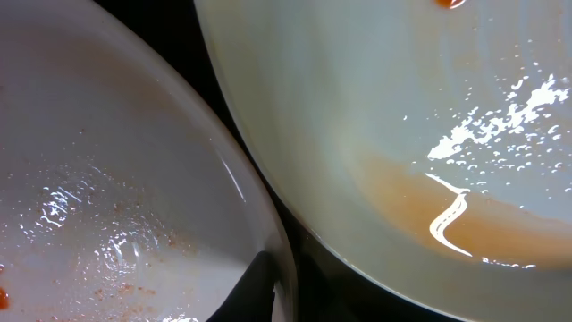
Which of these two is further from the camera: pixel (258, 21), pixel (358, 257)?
Pixel (358, 257), I'd say.
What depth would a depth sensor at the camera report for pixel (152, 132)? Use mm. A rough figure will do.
87 mm or so.
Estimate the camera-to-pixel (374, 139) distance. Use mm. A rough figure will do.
Somewhere near 83 mm.
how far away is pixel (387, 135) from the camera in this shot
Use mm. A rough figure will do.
The camera is 83 mm from pixel (387, 135).
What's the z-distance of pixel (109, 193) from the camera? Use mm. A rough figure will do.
97 mm, roughly.
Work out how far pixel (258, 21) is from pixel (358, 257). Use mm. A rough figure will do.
My estimate is 80 mm.
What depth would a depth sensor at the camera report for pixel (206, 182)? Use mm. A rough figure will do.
Depth: 92 mm.
